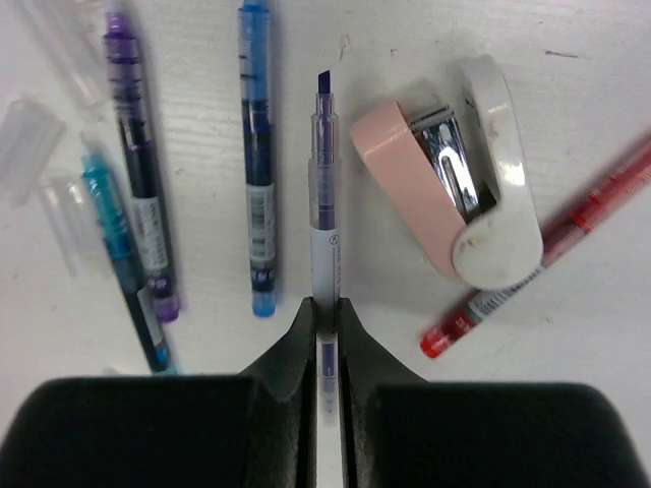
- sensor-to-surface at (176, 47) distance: 4.8 inches
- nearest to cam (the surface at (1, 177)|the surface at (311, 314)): the surface at (311, 314)
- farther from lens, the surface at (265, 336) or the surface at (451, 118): the surface at (265, 336)
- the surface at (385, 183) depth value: 4.5 inches
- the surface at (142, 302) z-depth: 6.6 inches
